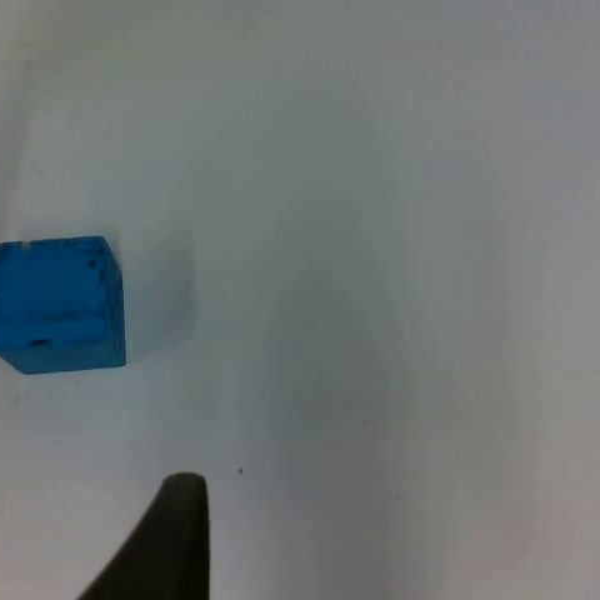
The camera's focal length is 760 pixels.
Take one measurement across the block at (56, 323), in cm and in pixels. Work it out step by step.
Real size ≈ 6.4 cm
Opposite edges: (51, 238), (60, 372)
Size in pixels = √((60 - 51)² + (372 - 238)²) = 134 px
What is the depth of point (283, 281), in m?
0.385
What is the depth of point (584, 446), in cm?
35.8
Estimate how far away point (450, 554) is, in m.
0.344
